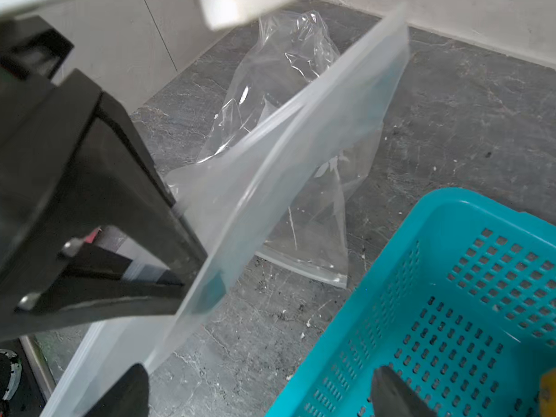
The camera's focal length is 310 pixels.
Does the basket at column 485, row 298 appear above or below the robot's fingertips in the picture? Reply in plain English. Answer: The basket at column 485, row 298 appears above the robot's fingertips in the picture.
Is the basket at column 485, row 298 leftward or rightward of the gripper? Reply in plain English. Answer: Right, no doubt.
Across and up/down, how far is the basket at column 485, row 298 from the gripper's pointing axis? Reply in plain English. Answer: It's 20.1 cm right and 11.1 cm down in the gripper's frame.
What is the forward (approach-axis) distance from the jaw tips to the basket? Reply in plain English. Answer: Around 15.4 cm forward.
